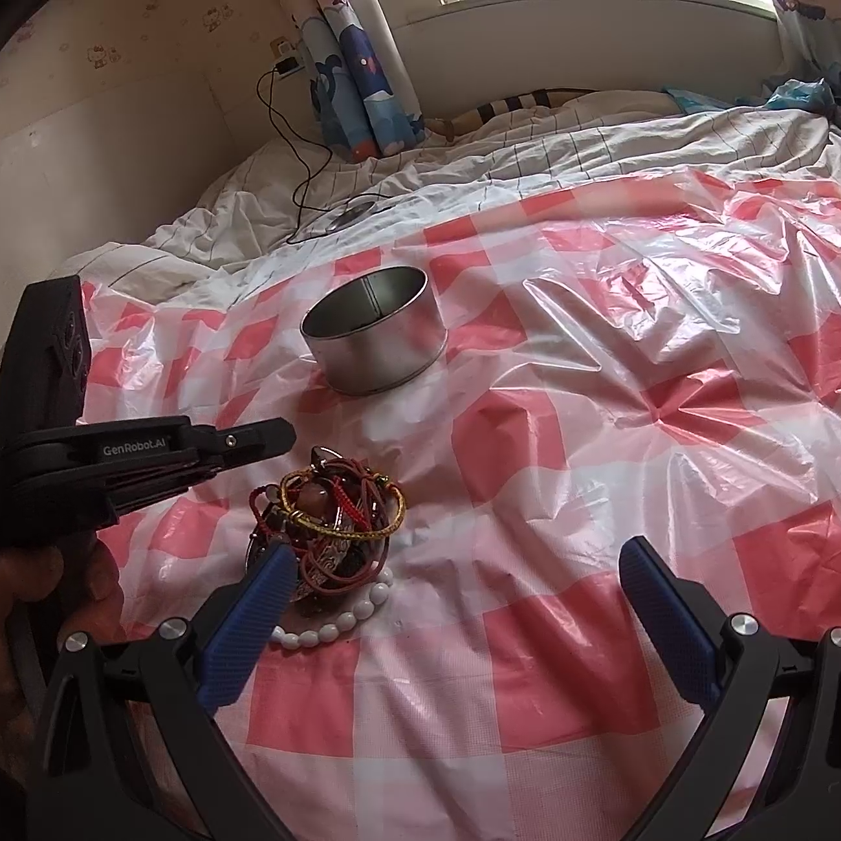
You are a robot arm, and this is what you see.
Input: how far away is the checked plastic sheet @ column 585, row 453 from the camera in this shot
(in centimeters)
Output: 17.4 centimeters.
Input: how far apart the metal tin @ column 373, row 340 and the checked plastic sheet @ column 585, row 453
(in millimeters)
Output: 146 millimeters.
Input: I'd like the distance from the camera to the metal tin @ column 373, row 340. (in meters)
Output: 0.241 meters.
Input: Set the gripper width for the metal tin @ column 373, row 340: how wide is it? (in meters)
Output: 0.092 meters.
